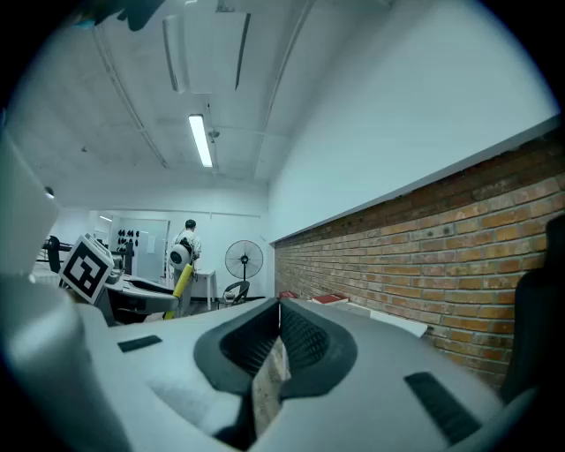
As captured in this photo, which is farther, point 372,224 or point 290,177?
point 290,177

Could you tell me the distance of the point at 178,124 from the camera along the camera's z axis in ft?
5.339

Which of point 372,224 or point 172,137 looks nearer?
point 372,224

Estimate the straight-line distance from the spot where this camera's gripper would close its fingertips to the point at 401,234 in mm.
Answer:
819

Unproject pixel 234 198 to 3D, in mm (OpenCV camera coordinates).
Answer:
(-1178, -744, 3131)

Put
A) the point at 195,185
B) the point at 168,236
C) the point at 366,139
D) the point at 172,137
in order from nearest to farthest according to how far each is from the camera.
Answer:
the point at 366,139 → the point at 172,137 → the point at 168,236 → the point at 195,185

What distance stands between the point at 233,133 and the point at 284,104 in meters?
1.042

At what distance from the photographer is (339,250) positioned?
1.077 m

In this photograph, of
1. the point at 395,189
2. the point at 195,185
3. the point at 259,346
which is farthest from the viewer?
the point at 195,185

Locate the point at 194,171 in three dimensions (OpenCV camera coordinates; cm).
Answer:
(-228.1, -148.0, 295.9)

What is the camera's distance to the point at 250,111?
1569mm

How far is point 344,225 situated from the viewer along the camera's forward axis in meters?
1.041

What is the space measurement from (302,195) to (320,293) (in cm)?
109.6

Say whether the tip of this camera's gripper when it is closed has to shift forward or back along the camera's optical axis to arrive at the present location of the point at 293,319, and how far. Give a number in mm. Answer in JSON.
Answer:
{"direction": "back", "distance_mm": 18}

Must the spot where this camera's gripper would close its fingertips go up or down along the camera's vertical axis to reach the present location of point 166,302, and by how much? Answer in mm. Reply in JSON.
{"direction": "down", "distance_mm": 69}

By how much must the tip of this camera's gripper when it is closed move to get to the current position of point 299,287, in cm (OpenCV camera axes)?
(23.8, 73.3, 158.2)

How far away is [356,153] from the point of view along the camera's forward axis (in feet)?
2.483

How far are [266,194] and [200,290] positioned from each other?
8.958 feet

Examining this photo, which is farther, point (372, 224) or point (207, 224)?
point (207, 224)

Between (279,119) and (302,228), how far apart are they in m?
1.724

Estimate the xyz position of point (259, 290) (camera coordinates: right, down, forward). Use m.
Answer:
(-0.512, 1.410, 2.879)

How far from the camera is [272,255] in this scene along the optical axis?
9.989 ft

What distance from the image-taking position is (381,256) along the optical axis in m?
0.698

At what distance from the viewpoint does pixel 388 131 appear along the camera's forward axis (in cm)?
51.5

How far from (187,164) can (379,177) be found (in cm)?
385.4

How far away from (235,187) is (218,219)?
90.9 cm

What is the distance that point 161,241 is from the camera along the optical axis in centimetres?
248.7
